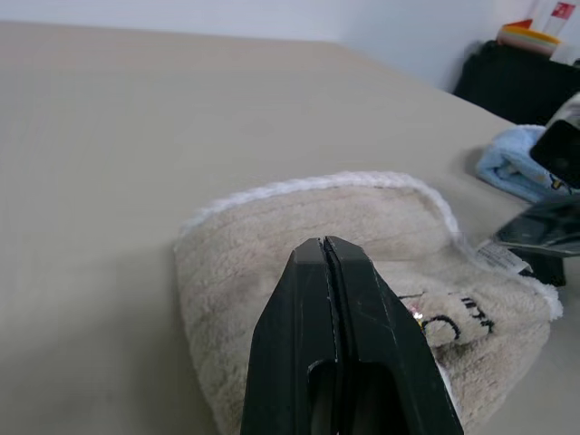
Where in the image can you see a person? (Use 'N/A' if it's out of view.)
N/A

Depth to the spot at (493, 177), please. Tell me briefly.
35.7 cm or so.

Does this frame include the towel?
Yes.

